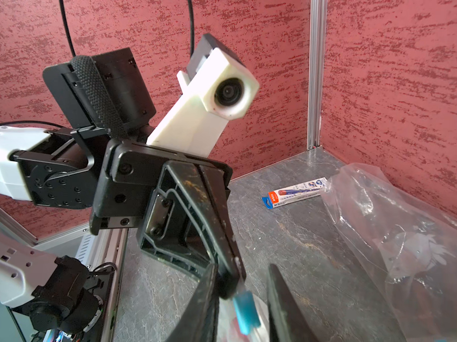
tip-to-blue slider at pixel (246, 310) offset (centimetres; positive means left and up and forward): (-0.1, -0.6, -1.2)
